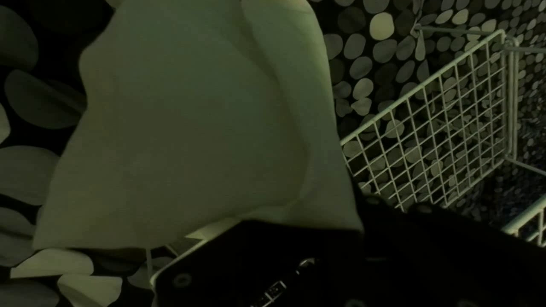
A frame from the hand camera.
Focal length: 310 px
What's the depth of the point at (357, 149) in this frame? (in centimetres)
59.8
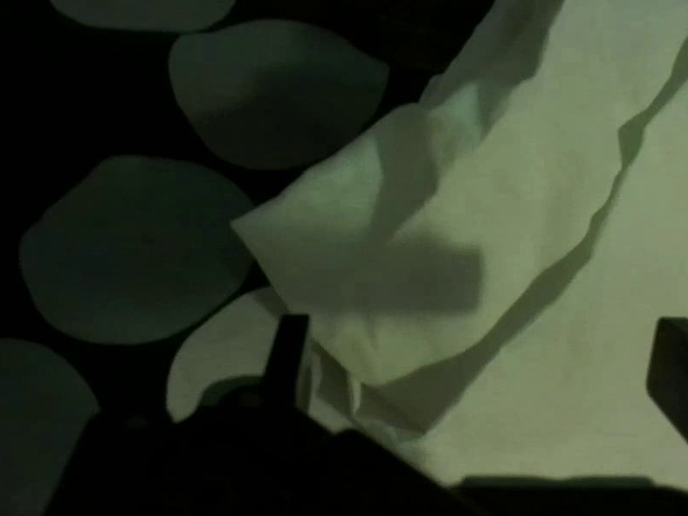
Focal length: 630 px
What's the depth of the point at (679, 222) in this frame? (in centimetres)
24.7
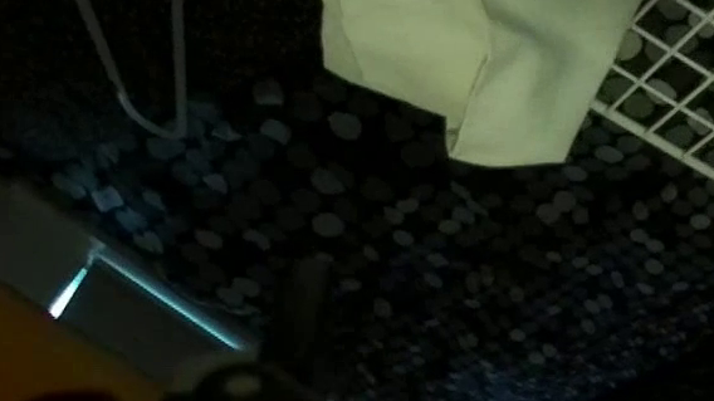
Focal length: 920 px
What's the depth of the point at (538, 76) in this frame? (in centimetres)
44.2
